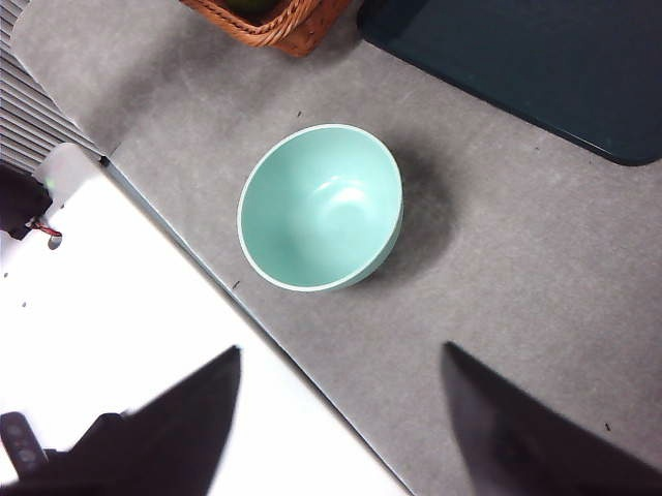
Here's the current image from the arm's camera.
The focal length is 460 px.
Between pixel (x=231, y=41) and pixel (x=525, y=84), the nearer to the camera turns out to be pixel (x=525, y=84).
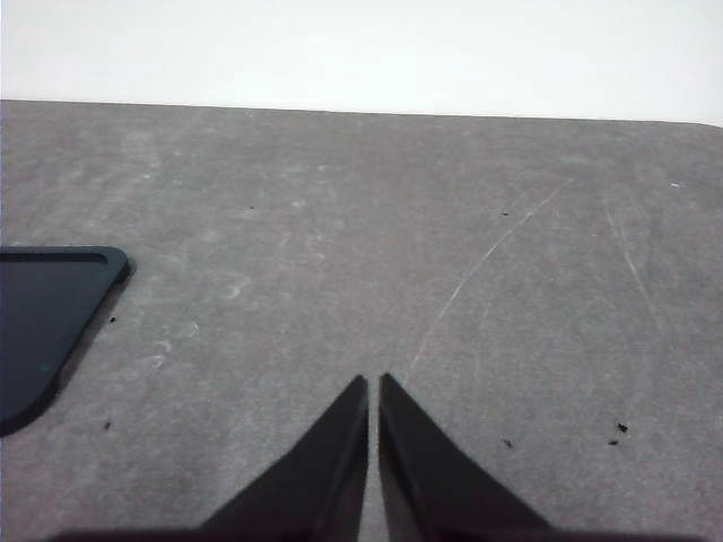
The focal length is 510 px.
Between pixel (x=110, y=68) and pixel (x=315, y=408), the nearer to the camera turns out to be pixel (x=315, y=408).
